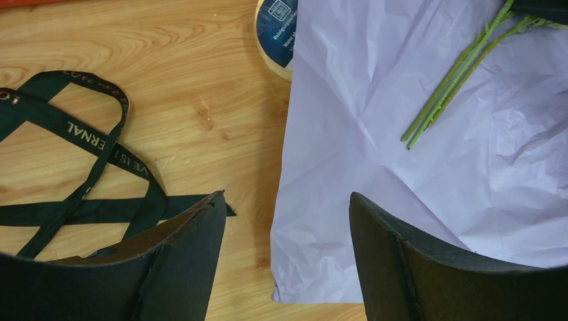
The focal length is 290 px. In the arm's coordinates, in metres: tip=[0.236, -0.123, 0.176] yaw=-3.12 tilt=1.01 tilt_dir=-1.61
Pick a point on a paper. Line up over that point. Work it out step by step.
Paper: pixel (474, 186)
Spot straight below the gripper: (271, 197)
Offset right in the image ≈ 0.242 m
Offset up in the image ≈ 0.014 m
Image right, in the arm's axes = (cos(yaw), sin(yaw)) = (cos(-3.12), sin(-3.12)) = (-1.000, -0.022)
Image up, in the arm's axes = (-sin(yaw), cos(yaw)) = (0.022, -1.000)
Move = offset right · image right + offset up · image up = 0.242 · (-1.000, -0.022) + 0.014 · (0.022, -1.000) = (-0.242, -0.019) m
New position = tip + move = (0.236, -0.123) + (-0.242, -0.019) = (-0.006, -0.142) m
Length of the move = √((-0.242)² + (-0.019)²) = 0.243 m
Lined up before moving (within 0.02 m)? 0.243 ≥ 0.02, so no
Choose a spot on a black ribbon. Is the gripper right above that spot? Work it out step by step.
Black ribbon: pixel (24, 103)
Spot straight below the gripper: (271, 197)
Offset right in the image ≈ -0.248 m
Offset up in the image ≈ 0.090 m
Image right, in the arm's axes = (cos(yaw), sin(yaw)) = (cos(-3.12), sin(-3.12)) = (-1.000, -0.022)
Image up, in the arm's axes = (-sin(yaw), cos(yaw)) = (0.022, -1.000)
Move = offset right · image right + offset up · image up = -0.248 · (-1.000, -0.022) + 0.090 · (0.022, -1.000) = (0.250, -0.085) m
New position = tip + move = (0.236, -0.123) + (0.250, -0.085) = (0.486, -0.208) m
Length of the move = √(0.250² + (-0.085)²) = 0.264 m
Lined up (within 0.02 m)? 0.264 ≥ 0.02, so no
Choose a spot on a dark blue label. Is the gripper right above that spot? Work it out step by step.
Dark blue label: pixel (274, 29)
Spot straight below the gripper: (271, 197)
Offset right in the image ≈ -0.002 m
Offset up in the image ≈ 0.167 m
Image right, in the arm's axes = (cos(yaw), sin(yaw)) = (cos(-3.12), sin(-3.12)) = (-1.000, -0.022)
Image up, in the arm's axes = (-sin(yaw), cos(yaw)) = (0.022, -1.000)
Move = offset right · image right + offset up · image up = -0.002 · (-1.000, -0.022) + 0.167 · (0.022, -1.000) = (0.006, -0.167) m
New position = tip + move = (0.236, -0.123) + (0.006, -0.167) = (0.242, -0.290) m
Length of the move = √(0.006² + (-0.167)²) = 0.167 m
Lined up (within 0.02 m)? 0.167 ≥ 0.02, so no
